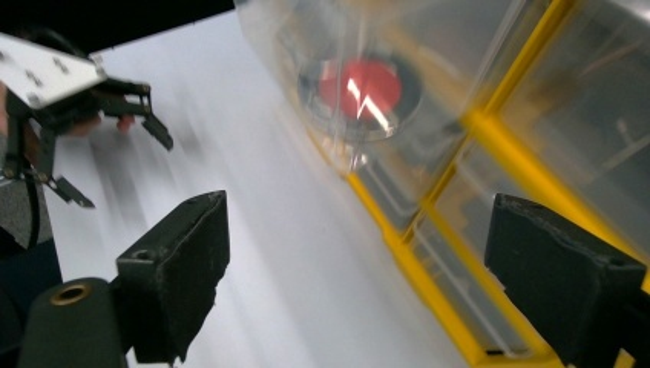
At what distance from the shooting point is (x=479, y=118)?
0.169m

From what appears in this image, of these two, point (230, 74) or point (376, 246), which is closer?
point (376, 246)

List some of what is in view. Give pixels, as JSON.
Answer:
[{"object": "drawer", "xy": [292, 39]}]

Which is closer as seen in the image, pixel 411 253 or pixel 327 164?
pixel 411 253

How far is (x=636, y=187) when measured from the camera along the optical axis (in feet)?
0.411

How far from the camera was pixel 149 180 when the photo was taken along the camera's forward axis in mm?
400

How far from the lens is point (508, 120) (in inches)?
6.36

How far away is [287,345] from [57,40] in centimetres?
34.8

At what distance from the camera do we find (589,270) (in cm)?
6.3

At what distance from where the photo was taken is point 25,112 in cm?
29.1

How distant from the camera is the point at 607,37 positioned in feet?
0.374

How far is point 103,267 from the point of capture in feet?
1.142

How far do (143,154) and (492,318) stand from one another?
1.361 ft

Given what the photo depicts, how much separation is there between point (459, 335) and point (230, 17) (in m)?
0.553

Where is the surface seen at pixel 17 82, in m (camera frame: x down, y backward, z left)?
(-0.079, -0.256, 0.237)

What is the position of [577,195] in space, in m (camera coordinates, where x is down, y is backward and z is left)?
(0.005, -0.145, -0.111)

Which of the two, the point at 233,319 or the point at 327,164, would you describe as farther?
the point at 327,164

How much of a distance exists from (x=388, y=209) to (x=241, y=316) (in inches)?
7.04
